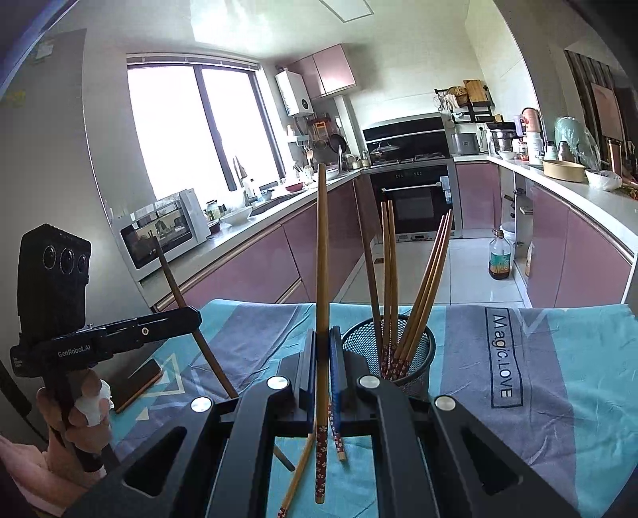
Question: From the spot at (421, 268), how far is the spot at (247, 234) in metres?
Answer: approximately 1.45 metres

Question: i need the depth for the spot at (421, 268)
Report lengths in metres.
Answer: approximately 1.90 metres

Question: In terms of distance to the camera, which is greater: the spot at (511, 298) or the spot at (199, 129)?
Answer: the spot at (199, 129)

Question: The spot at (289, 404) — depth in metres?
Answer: approximately 0.07 metres

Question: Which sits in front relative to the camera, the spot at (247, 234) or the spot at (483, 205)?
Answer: the spot at (247, 234)

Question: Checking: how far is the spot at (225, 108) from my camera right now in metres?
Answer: approximately 1.65 metres

